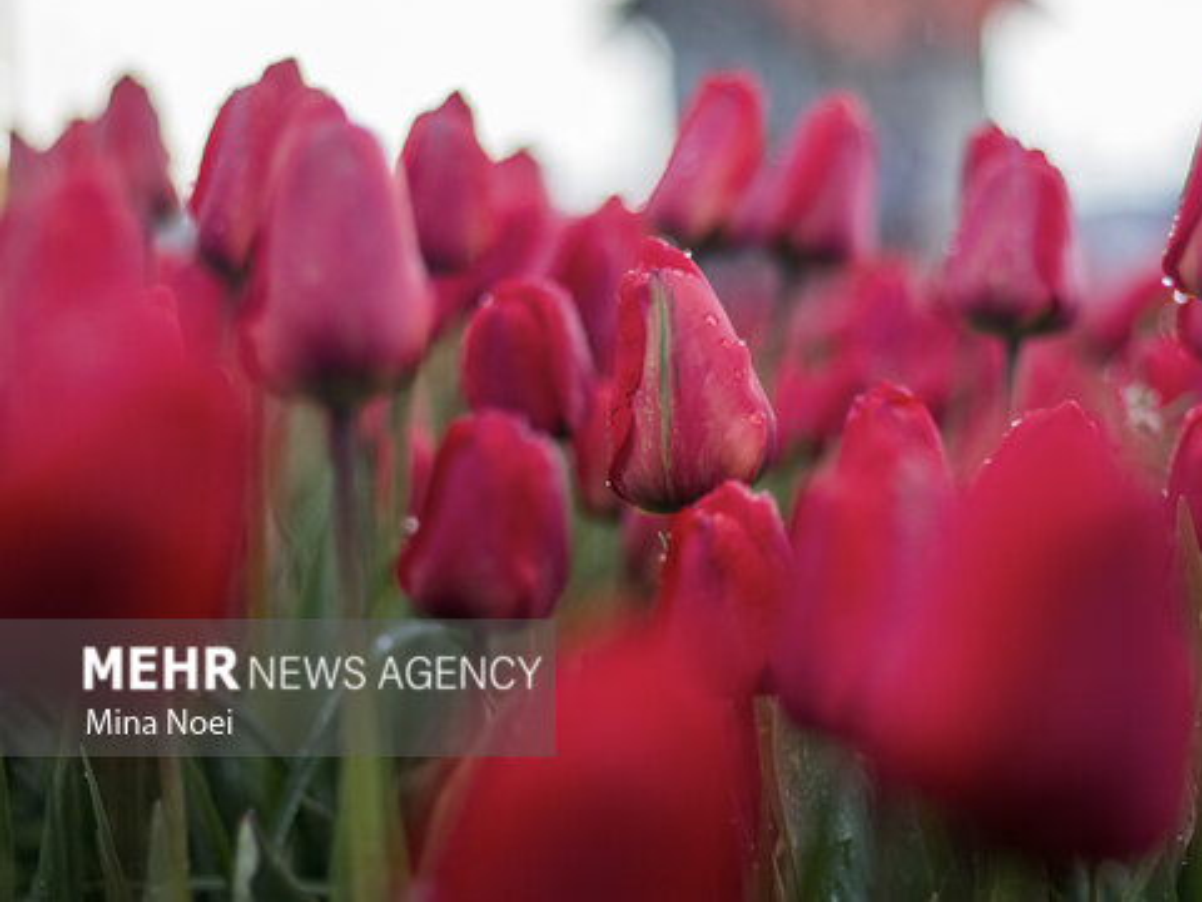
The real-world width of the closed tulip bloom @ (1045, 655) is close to 4.4 centimeters.
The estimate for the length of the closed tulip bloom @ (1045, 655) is 6.3 centimeters.
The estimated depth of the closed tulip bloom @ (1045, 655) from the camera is 35.3 centimeters.
